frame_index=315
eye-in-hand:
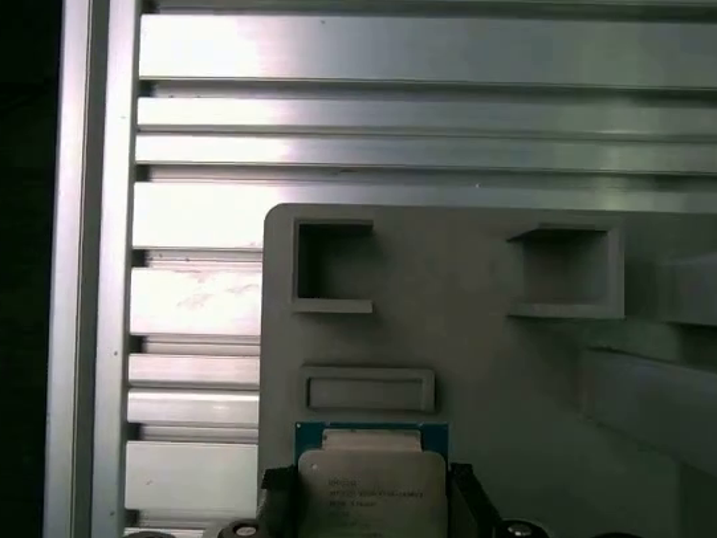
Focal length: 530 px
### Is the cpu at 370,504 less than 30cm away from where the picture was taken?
yep

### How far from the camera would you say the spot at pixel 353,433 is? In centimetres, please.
I'd estimate 16.2cm.

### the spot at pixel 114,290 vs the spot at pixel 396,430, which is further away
It's the spot at pixel 114,290.

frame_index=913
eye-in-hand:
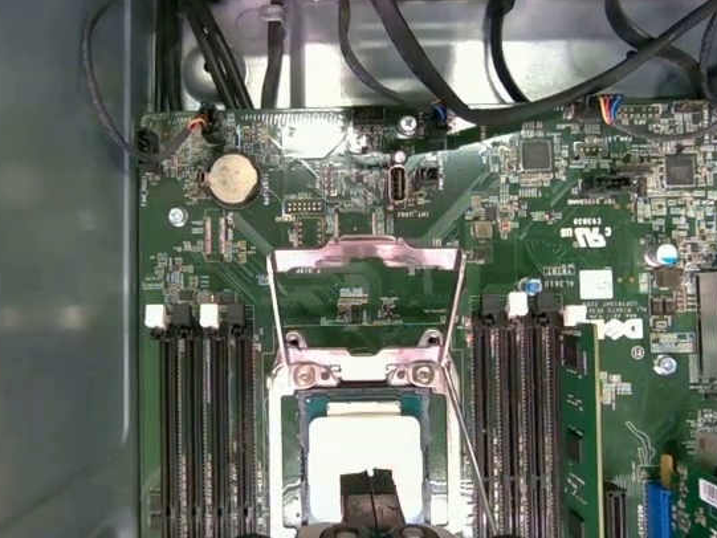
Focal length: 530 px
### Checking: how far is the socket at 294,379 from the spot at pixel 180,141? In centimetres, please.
It's about 10.2cm.

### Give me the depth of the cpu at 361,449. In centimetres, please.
Its depth is about 20.0cm.

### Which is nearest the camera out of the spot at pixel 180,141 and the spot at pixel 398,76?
The closer one is the spot at pixel 180,141.

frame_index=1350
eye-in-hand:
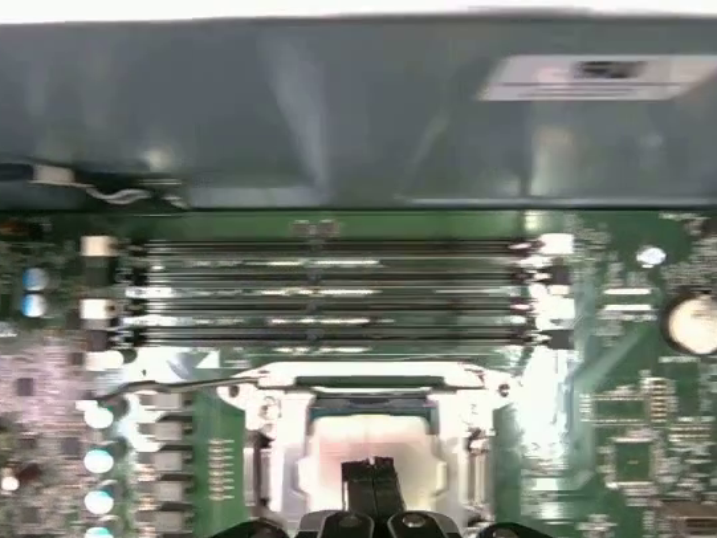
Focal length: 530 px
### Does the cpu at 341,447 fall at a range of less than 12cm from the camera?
nope

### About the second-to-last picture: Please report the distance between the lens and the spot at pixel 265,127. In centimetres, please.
Close to 21.6cm.

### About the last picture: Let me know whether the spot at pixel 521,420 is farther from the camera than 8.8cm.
yep

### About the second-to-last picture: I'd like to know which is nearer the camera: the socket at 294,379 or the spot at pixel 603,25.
Should be the socket at 294,379.

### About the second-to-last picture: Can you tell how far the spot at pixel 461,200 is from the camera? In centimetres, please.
Maybe 21.5cm.

